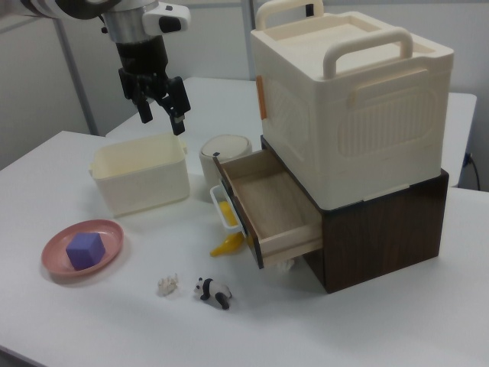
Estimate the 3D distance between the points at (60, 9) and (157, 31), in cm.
14.8
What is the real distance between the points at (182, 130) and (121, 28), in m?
0.192
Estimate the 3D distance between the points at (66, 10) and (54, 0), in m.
0.017
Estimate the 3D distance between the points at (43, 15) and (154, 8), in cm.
15.7
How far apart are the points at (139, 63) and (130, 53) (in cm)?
1.9
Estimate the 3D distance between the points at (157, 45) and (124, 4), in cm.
8.2
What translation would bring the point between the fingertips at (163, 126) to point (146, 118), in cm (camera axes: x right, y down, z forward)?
-3.5, -1.7, 2.1
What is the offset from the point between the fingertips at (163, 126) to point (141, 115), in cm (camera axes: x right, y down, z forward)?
-4.1, -2.1, 1.1
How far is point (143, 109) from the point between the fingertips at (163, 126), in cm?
5.0
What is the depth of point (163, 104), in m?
0.770
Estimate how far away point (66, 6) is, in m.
0.601
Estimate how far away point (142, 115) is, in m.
0.851
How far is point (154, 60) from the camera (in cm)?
73.8
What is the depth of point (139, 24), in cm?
69.3
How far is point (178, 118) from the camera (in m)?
0.785
